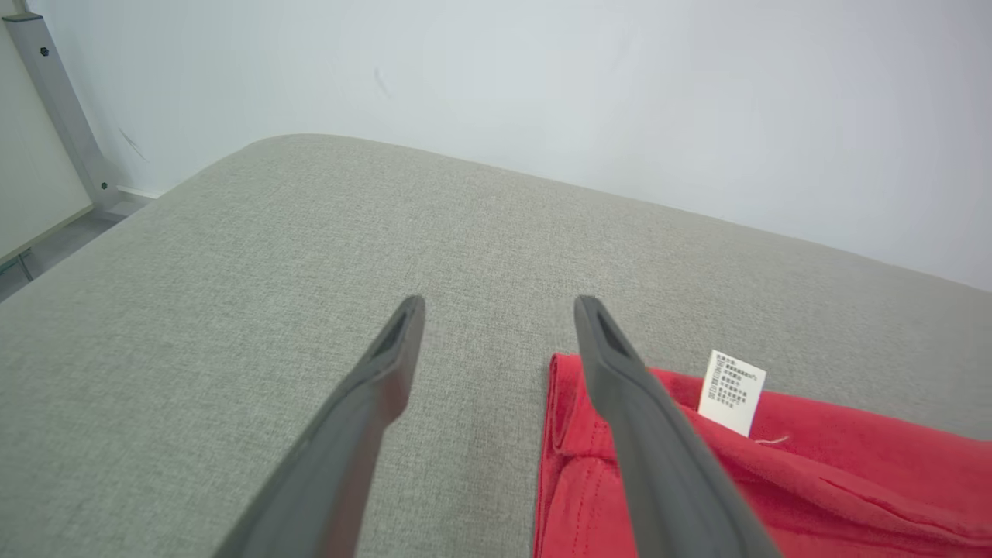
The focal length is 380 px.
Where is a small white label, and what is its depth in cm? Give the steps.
Location: (735, 378)
Edge pixels: (721, 424), (739, 360)
Apparent size = sqrt((739 - 721)^2 + (424 - 360)^2) = 66 px
Real size: about 2.9 cm
Distance from the camera = focal length * real size / apparent size = 380 * 2.9 / 66 = 16.7 cm
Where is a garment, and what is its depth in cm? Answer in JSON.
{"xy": [866, 485], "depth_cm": 15.7}
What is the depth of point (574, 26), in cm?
46.9
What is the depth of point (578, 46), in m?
0.481
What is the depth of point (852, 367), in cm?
24.2
